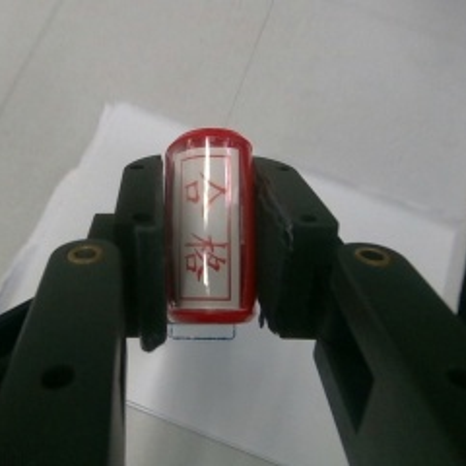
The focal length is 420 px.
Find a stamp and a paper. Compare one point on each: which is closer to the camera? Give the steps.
Stamp: pixel (208, 232), depth ≈ 10.3 cm
Paper: pixel (266, 387), depth ≈ 15.0 cm
Depths: 10.3 < 15.0
Closer: stamp
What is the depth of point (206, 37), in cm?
18.9
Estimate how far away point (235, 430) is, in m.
0.146
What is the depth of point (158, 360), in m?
0.151
